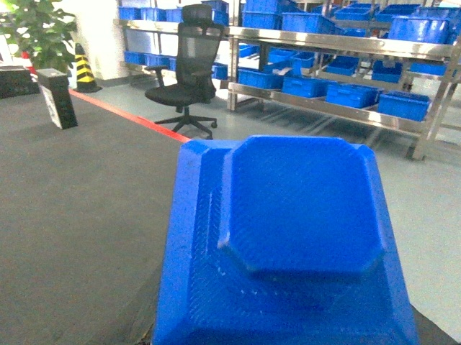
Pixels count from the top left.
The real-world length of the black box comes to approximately 15.3 centimetres.
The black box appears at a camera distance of 72.6 centimetres.
